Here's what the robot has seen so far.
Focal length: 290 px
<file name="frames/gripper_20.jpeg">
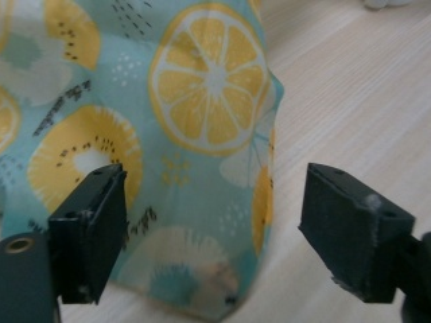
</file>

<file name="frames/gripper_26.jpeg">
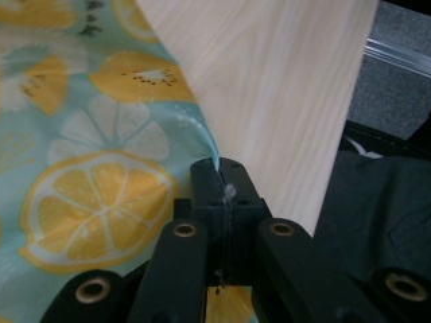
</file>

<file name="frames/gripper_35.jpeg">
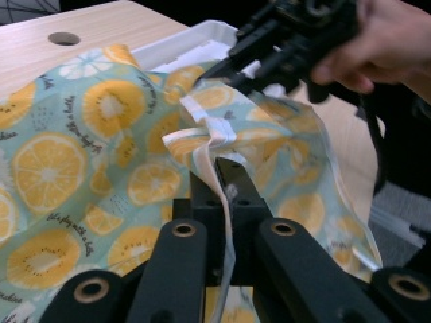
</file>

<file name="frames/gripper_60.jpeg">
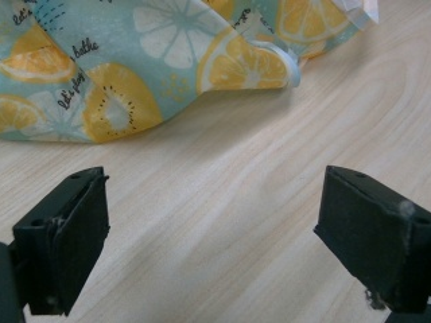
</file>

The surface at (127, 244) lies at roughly twelve centimetres from the camera.
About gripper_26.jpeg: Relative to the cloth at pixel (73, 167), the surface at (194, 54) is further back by six centimetres.
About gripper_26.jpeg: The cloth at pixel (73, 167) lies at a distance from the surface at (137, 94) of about four centimetres.
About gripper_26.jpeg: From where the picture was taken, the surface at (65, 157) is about ten centimetres away.
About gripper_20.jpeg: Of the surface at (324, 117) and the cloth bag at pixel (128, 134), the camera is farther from the surface at (324, 117).
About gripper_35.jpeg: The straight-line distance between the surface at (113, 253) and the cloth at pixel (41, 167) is eight centimetres.
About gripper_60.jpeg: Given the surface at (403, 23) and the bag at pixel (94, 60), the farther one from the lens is the surface at (403, 23).
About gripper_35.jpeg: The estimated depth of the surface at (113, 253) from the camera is twenty-one centimetres.
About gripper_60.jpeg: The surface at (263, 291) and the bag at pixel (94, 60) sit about twelve centimetres from each other.
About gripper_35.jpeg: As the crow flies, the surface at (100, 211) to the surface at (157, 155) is seven centimetres.
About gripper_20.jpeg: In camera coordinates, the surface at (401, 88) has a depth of nineteen centimetres.
